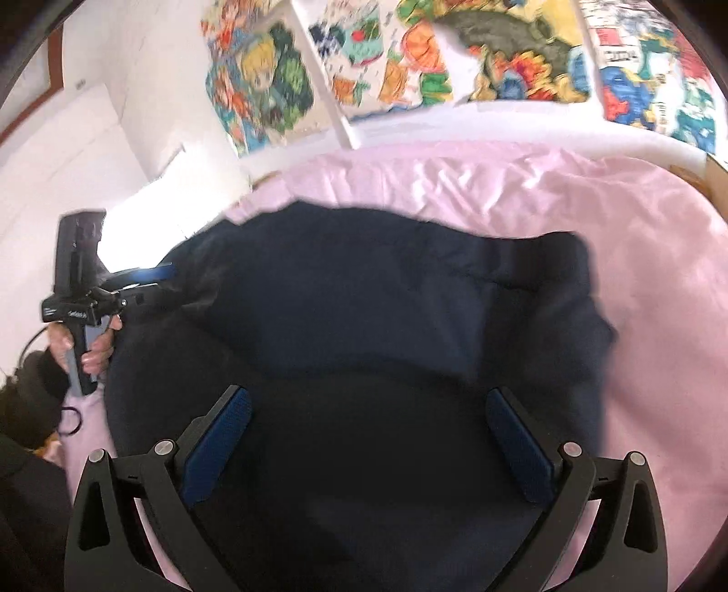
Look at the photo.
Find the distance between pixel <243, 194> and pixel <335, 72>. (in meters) Approx. 0.761m.
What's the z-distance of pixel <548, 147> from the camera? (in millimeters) Approx. 325mm.
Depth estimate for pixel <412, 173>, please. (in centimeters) Approx. 38.8cm.
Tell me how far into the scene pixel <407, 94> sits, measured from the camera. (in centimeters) Approx. 43.3cm.
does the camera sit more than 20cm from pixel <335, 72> Yes.
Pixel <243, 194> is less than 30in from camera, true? No.
